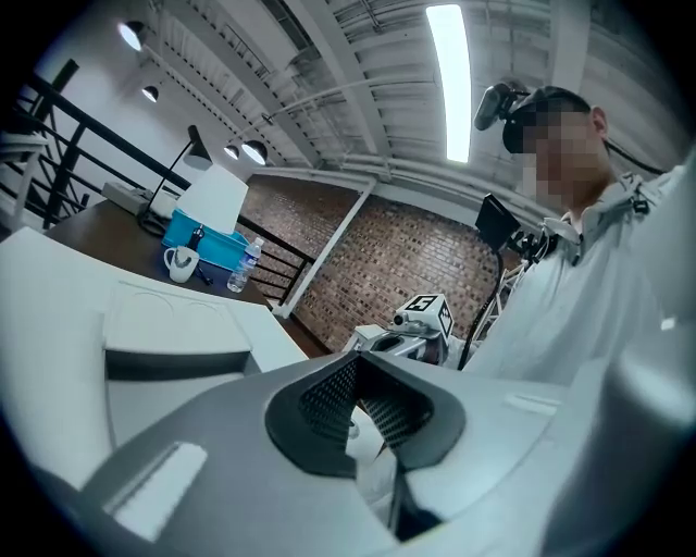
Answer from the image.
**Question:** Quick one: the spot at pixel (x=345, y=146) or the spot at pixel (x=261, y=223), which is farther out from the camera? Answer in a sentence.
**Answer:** From the camera's viewpoint, the farther of the spot at pixel (x=261, y=223) and the spot at pixel (x=345, y=146) is the spot at pixel (x=261, y=223).

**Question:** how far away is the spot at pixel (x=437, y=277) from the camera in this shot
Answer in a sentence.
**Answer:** The range from the camera to the spot at pixel (x=437, y=277) is 1.75 m.

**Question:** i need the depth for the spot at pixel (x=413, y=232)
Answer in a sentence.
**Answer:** In this image, the depth of the spot at pixel (x=413, y=232) is roughly 2.01 m.

